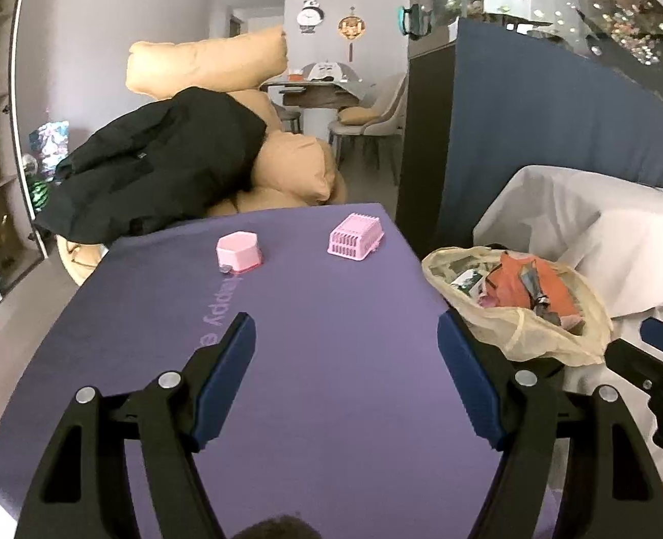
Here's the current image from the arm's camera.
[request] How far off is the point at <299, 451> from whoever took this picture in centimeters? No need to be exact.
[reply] 21 cm.
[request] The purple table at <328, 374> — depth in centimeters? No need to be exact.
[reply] 28 cm.
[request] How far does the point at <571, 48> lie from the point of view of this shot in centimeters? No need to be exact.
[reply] 38 cm.
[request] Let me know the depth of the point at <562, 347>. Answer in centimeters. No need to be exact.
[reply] 26 cm.
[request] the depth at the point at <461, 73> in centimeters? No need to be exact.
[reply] 44 cm.
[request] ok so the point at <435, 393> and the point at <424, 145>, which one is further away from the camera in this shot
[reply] The point at <424, 145>.
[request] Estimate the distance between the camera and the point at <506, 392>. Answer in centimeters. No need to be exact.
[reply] 7 cm.
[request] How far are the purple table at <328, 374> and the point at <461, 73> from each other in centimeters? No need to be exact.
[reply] 52 cm.
